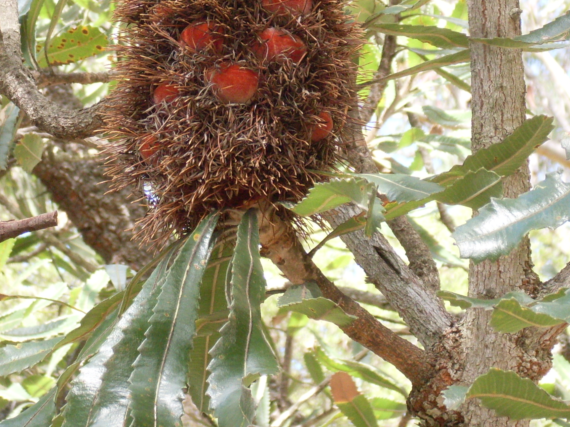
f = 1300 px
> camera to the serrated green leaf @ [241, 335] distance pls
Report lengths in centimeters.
42.7 cm
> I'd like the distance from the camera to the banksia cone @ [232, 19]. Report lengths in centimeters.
45.5 cm
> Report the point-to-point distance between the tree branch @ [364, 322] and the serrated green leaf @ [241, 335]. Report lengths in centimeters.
6.3 cm
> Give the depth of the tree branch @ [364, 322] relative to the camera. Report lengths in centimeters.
47.1 cm
